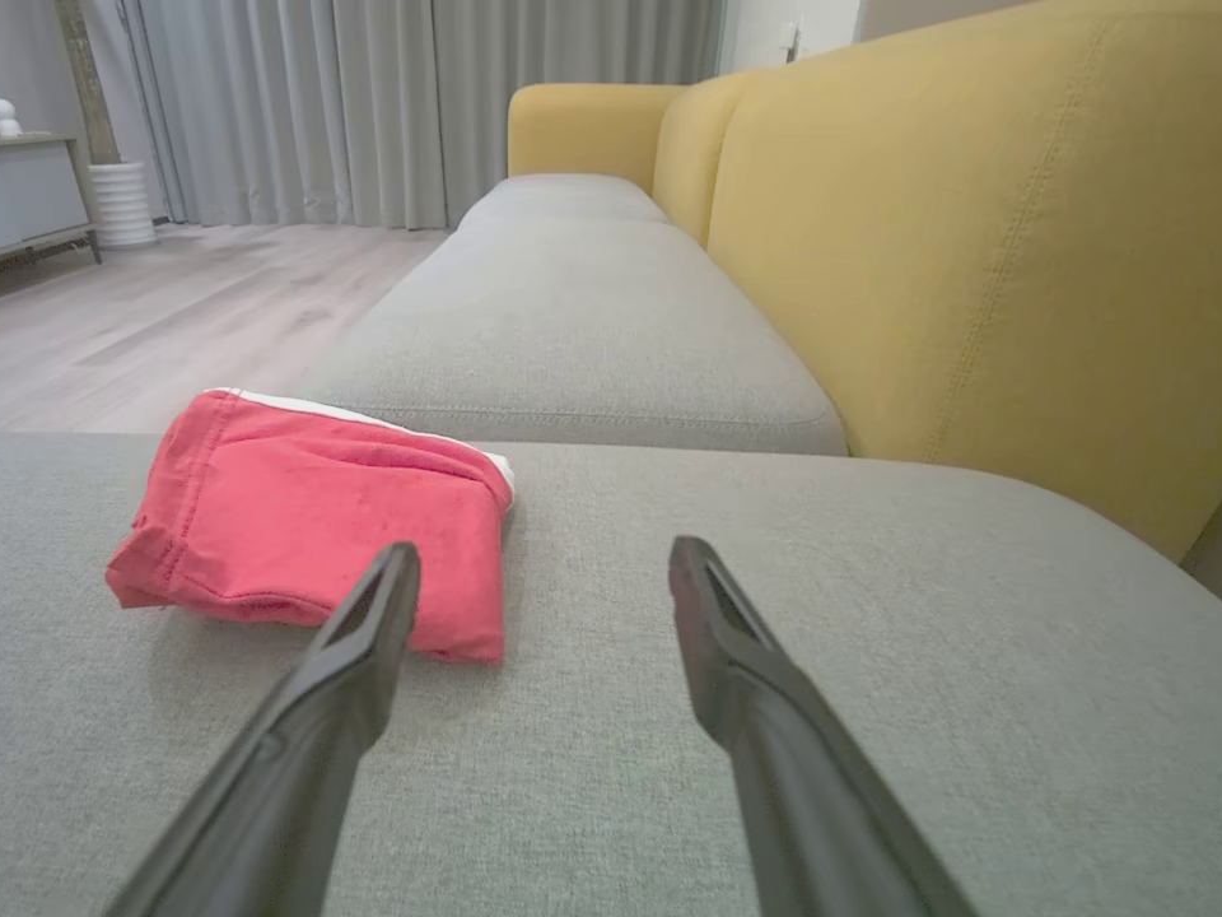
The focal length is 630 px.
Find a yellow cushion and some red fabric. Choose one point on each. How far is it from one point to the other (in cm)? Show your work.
Yellow cushion: at (1029, 212), depth ≈ 44.4 cm
Red fabric: at (288, 492), depth ≈ 26.1 cm
Gap in the image plane ≈ 50.7 cm
Depth gap = 44.4 - 26.1 = 18.3 cm
Straight-line distance = √(gap in the image plane² + depth gap²) = √(50.7² + 18.3²) = 53.9 cm
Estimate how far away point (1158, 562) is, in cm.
34.9
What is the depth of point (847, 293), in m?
0.672
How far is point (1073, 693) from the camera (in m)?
0.247
